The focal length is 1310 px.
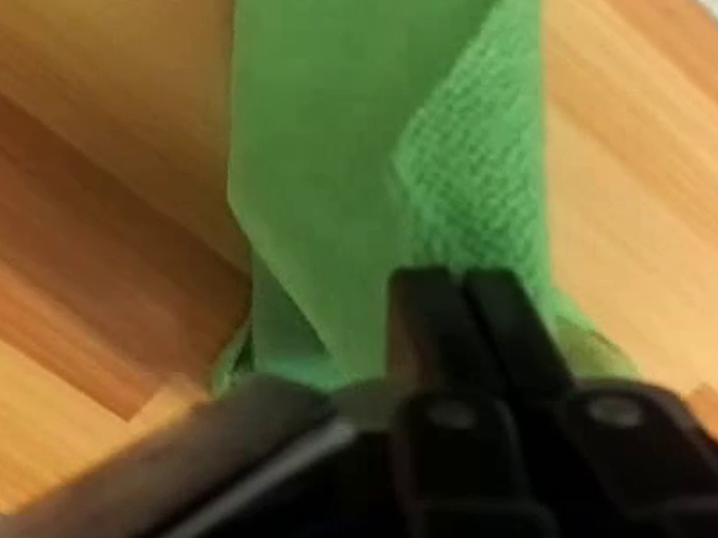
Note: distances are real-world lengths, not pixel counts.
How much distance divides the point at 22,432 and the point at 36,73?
114 mm

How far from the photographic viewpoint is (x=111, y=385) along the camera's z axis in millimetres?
388

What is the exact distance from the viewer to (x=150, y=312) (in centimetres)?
37.8

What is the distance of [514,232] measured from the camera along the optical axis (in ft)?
0.593

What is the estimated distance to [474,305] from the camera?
0.158m

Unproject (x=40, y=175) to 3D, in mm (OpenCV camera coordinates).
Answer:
(-88, -26, 353)

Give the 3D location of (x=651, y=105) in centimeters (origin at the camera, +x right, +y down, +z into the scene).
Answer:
(8.1, -4.6, 37.3)

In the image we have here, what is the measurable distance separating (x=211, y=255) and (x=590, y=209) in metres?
0.111

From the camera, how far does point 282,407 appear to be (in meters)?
0.120

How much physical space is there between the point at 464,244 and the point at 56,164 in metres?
0.201

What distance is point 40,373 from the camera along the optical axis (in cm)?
38.2

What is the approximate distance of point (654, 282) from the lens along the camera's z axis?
0.402m

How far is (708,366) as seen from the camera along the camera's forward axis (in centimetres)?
41.9

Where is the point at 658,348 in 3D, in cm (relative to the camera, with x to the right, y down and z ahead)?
(9.1, 2.4, 41.4)

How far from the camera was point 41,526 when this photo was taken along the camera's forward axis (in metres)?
0.103
